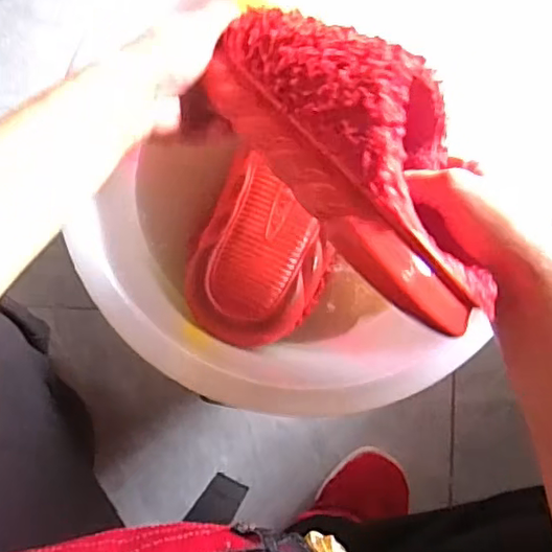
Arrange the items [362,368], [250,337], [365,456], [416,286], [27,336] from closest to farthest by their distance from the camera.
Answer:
[416,286], [27,336], [362,368], [250,337], [365,456]

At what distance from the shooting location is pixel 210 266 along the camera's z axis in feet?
1.590

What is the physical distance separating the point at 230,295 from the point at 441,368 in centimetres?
16.8

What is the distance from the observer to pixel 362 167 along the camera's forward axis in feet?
0.983

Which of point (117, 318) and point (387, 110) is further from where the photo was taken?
point (117, 318)

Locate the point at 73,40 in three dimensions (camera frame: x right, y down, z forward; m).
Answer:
(-0.212, -0.247, 0.647)

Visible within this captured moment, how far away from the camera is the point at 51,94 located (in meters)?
0.321

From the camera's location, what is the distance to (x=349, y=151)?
0.307 metres

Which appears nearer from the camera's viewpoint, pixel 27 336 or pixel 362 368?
pixel 27 336

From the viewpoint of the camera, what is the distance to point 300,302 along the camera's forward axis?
0.488 meters

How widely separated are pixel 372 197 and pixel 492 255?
0.296 ft

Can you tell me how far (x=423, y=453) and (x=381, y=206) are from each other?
1.533ft

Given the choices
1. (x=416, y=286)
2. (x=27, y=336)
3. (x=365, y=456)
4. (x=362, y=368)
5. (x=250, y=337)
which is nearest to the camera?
(x=416, y=286)

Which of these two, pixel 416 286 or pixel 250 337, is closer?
pixel 416 286

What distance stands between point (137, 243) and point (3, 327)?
0.479 ft

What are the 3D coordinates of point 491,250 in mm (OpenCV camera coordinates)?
(118, -14, 340)

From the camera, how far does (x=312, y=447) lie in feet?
2.225

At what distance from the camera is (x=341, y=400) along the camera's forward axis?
1.304 feet

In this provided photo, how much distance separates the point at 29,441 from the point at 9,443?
1.4cm

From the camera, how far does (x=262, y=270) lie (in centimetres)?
49.0

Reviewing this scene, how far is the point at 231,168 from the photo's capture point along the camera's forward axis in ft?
1.664

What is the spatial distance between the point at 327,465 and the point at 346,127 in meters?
0.460

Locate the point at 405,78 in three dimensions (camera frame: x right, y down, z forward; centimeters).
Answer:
(6.6, -10.1, 31.9)
